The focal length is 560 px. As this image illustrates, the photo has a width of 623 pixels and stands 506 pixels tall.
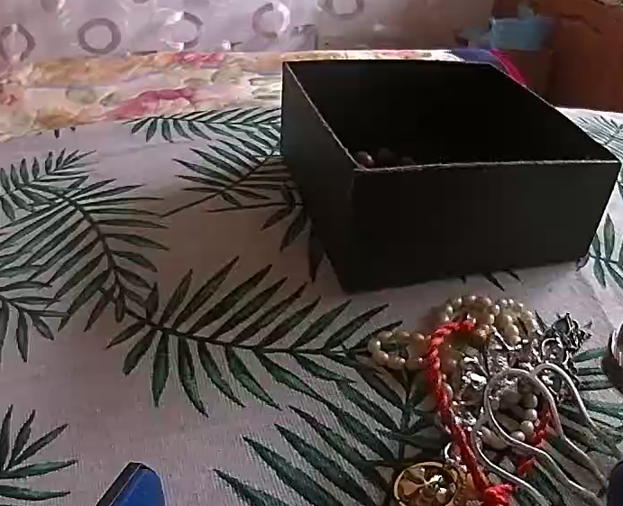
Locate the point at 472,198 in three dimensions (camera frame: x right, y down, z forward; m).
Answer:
(0.062, -0.022, 0.208)

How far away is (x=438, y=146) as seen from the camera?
0.32 m

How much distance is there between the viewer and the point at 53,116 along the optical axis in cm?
104.2

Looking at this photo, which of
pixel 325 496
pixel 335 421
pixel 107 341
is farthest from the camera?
pixel 107 341

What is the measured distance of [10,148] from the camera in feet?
1.09

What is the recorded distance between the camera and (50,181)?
0.29m

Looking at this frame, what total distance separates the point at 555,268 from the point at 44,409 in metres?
0.23

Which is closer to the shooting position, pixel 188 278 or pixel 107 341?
pixel 107 341

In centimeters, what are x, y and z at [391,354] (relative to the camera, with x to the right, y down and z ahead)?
(2.8, 3.6, 19.2)

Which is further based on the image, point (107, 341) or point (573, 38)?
point (573, 38)

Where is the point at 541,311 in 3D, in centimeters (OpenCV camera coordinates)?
(9.7, 2.4, 21.9)

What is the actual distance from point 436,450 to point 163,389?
0.09 m

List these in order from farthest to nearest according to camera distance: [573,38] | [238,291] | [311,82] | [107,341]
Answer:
[573,38], [311,82], [238,291], [107,341]

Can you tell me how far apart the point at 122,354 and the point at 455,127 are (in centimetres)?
22.5

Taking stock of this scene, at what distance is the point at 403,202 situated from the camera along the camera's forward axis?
0.658 feet

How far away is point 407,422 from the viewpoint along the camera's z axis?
6.82 inches

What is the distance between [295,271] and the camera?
0.769ft

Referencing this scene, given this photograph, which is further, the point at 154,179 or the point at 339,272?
the point at 154,179

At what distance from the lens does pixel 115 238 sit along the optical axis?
25.0 centimetres

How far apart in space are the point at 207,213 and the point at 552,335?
167mm

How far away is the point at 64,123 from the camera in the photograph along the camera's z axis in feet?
3.36

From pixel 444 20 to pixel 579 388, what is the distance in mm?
2201

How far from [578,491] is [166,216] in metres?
0.21
